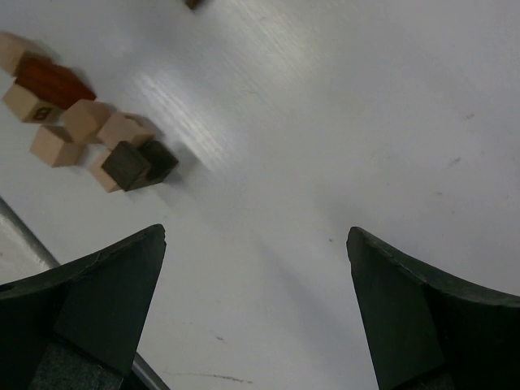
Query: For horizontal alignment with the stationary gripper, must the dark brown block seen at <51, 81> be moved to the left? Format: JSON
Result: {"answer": false}
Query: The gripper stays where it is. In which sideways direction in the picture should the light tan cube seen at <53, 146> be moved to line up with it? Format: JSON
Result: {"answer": "right"}
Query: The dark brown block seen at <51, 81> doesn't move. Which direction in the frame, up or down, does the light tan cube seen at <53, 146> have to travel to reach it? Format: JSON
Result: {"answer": "up"}
